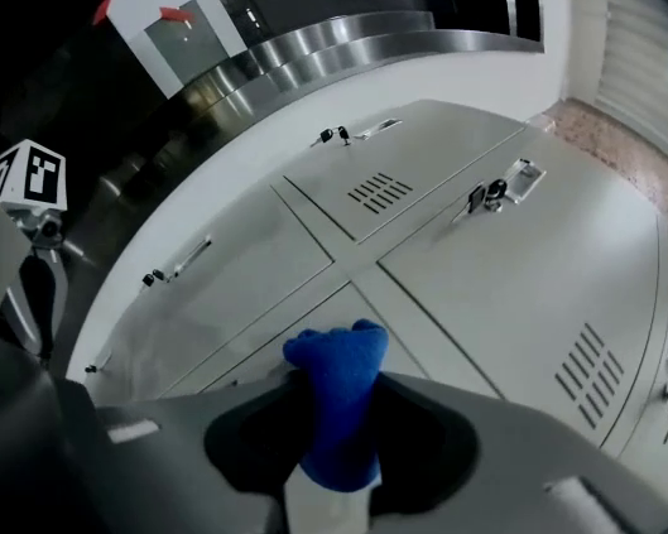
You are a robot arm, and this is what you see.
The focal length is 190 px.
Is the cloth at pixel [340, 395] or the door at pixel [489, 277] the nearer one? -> cloth
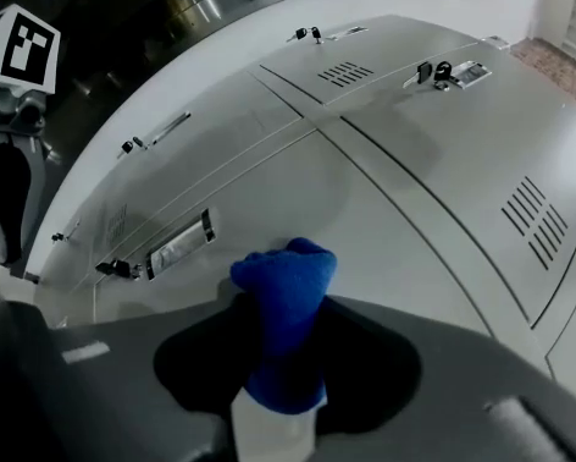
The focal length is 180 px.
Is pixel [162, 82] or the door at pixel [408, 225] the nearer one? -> door at pixel [408, 225]
